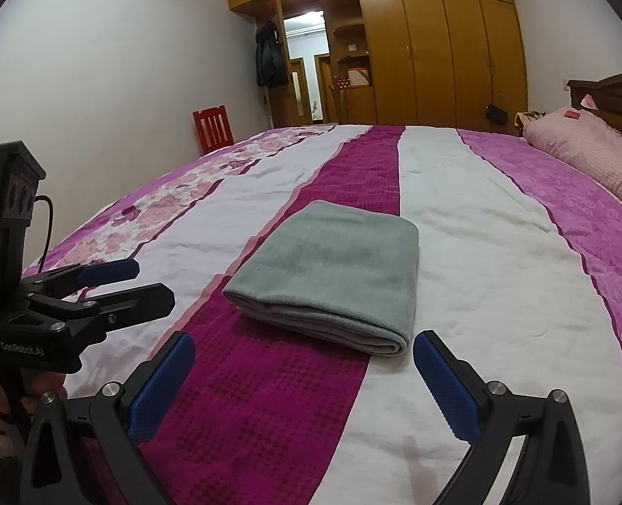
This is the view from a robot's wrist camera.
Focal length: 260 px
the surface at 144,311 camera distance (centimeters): 11.3
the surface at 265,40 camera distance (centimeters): 224.4
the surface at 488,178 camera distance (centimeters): 48.2
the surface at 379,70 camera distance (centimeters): 209.9
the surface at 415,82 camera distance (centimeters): 203.9
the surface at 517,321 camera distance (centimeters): 18.6
